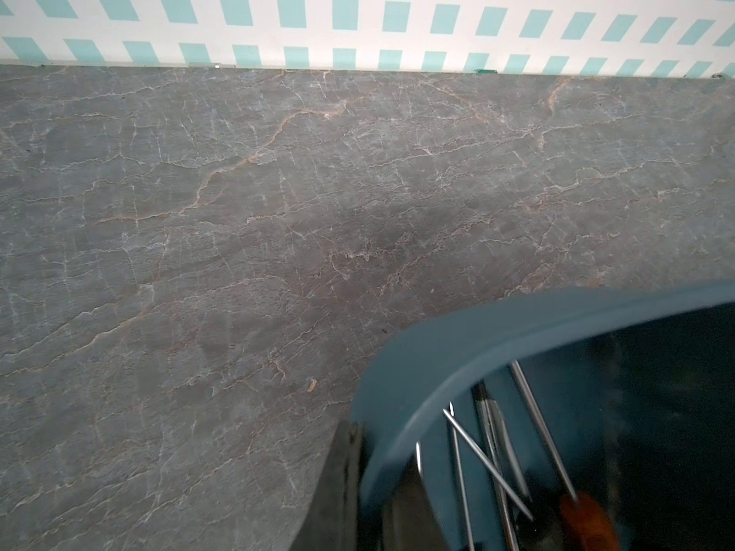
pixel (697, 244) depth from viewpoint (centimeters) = 31.7
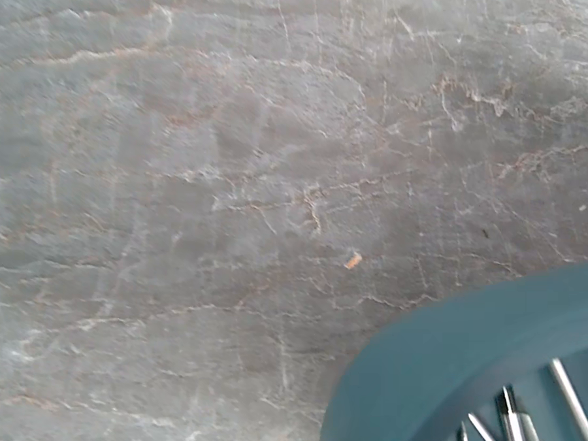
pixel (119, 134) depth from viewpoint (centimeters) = 21.7
